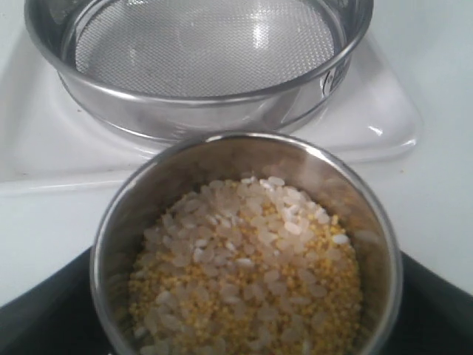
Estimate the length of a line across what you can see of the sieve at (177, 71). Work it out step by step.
Actual size ~ 16.0 cm
Edges: (58, 71), (346, 71)
Apparent size = 346 - 58 = 288 px
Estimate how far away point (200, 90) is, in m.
0.246
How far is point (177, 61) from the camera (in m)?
0.263
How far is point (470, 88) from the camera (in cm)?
25.1
